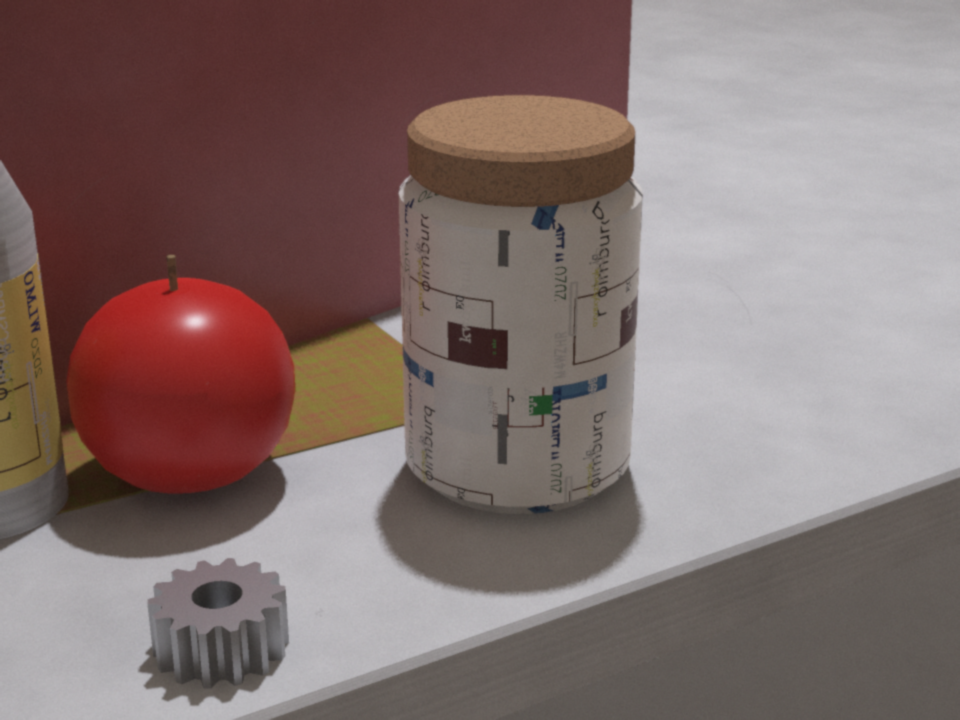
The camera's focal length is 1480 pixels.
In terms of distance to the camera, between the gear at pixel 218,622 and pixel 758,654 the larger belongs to pixel 758,654.
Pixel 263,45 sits 0.498 m from the camera.
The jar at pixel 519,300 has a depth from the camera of 0.402 m.
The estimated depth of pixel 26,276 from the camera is 0.405 m.
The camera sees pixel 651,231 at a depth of 0.663 m.
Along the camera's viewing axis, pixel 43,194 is 0.457 m out.
